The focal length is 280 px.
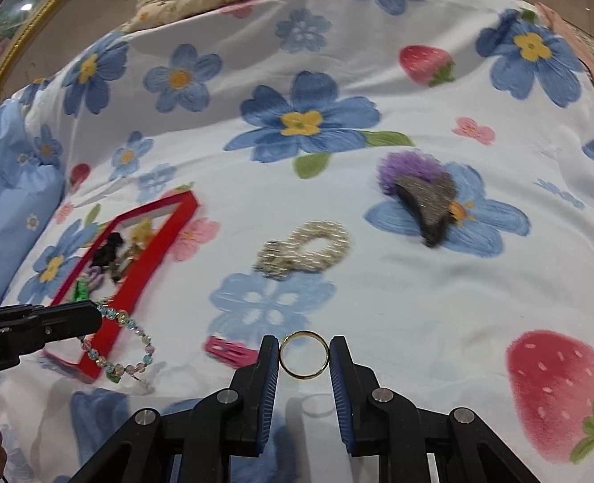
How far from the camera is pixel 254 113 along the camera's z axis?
520 mm

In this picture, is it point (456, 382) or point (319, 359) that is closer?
point (456, 382)

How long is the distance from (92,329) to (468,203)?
36.0 centimetres

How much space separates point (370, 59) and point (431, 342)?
523 millimetres

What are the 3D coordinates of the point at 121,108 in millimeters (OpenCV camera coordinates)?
(-420, -337, 510)

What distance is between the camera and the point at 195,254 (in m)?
0.30

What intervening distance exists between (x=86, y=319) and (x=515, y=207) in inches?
15.95

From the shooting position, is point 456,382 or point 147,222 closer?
point 456,382

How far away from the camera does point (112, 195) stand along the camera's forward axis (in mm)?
530

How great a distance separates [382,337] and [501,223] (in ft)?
0.60

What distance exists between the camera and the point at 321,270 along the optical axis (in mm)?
235

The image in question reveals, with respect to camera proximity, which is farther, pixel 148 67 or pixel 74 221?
pixel 74 221

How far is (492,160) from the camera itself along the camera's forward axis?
317mm

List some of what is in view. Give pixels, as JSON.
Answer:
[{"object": "bracelet", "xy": [129, 346]}, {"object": "gold ring", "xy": [303, 354]}]

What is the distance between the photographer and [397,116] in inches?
17.08

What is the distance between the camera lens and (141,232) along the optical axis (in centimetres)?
34.6

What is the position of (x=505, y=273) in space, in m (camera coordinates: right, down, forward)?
(0.174, 0.021, 0.180)

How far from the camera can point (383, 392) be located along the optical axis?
0.07m
